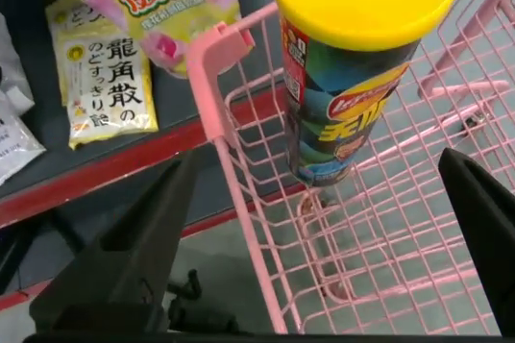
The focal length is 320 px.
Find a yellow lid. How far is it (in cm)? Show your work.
Location: (372, 24)
Edges: (293, 24), (437, 24)
Apparent span = 437 - 293 = 144 px
True span ≈ 5.0 cm
Depth = focal length × true span / apparent span = 320 × 5.0 / 144 = 11.1 cm
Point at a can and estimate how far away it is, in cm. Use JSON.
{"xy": [350, 36], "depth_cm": 10.6}
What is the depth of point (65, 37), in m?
0.47
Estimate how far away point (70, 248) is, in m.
0.86
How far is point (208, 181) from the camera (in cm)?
83.3
